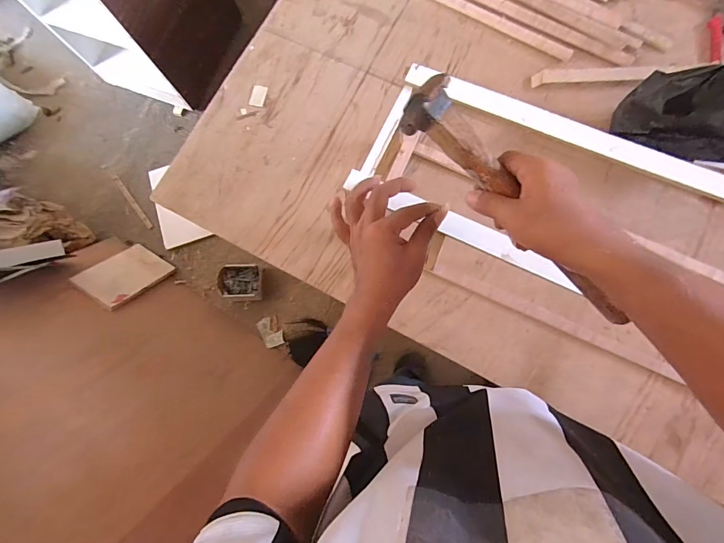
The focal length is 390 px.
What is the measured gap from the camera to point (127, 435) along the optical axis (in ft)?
3.518

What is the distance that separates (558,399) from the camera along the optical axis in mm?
639

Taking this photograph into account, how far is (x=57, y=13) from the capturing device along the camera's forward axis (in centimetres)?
141.0

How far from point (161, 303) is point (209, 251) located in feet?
0.900

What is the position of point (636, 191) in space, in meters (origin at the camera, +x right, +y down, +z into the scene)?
(0.494, -0.144, 0.704)

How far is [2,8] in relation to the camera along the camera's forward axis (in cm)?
185.4

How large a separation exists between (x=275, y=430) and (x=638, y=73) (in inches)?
33.72

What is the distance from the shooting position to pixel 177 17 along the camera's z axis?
1.450 meters

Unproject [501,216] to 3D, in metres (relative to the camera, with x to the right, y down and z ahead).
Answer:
(0.127, -0.051, 0.357)

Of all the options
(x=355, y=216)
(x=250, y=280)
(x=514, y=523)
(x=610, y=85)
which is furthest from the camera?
(x=250, y=280)

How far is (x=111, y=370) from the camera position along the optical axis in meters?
1.290

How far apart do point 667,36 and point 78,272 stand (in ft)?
6.062

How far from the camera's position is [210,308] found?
58.84 inches

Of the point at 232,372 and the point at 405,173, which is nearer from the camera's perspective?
the point at 405,173

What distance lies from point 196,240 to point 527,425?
62.45 inches

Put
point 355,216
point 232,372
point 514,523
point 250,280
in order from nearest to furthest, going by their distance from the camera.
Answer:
point 514,523 < point 355,216 < point 232,372 < point 250,280

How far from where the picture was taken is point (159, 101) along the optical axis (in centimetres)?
168.1

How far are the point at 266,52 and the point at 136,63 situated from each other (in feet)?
3.588

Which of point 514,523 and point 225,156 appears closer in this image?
point 514,523

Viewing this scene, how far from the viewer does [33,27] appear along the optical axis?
1811 millimetres

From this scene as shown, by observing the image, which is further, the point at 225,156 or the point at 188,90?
the point at 188,90

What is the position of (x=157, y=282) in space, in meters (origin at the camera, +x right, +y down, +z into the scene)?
(-0.798, 0.042, 1.530)

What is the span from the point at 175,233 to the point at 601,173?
5.022 feet
